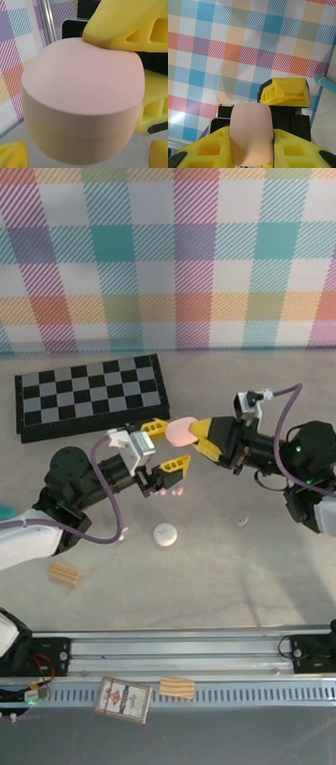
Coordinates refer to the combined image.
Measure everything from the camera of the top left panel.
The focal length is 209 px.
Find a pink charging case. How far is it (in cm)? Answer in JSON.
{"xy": [81, 100], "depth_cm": 5.7}
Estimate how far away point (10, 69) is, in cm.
67.4
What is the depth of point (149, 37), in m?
0.086
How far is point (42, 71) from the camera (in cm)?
6.6
